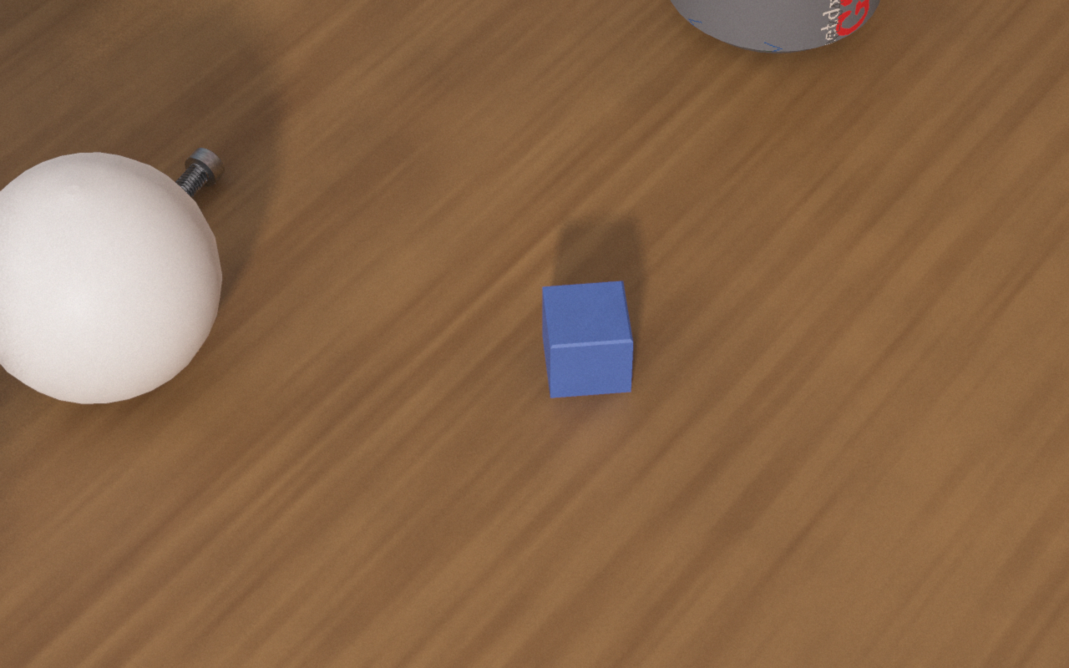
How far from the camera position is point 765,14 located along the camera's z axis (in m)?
0.539

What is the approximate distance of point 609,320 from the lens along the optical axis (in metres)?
0.470

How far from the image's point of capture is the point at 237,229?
51.5 cm

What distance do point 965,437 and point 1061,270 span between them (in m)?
0.060

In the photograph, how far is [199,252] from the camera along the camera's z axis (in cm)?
45.5

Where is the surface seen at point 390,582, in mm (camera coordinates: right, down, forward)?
(-31, 54, 446)

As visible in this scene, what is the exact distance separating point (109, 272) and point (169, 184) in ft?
0.099

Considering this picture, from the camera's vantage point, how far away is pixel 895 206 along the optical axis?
519 mm

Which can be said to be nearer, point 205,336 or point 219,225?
point 205,336

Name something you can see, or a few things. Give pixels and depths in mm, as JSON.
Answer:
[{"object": "ball", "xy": [103, 278], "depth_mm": 439}]

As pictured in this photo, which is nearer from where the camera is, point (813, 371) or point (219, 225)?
point (813, 371)

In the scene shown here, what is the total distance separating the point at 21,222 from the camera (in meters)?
0.442

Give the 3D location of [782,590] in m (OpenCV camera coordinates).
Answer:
(0.053, 0.055, 0.444)

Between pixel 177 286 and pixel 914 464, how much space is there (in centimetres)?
16.9

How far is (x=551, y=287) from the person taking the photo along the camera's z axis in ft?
1.562

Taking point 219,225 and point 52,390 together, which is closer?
point 52,390

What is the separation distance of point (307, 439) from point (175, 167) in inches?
3.84

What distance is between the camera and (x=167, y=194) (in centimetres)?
45.4
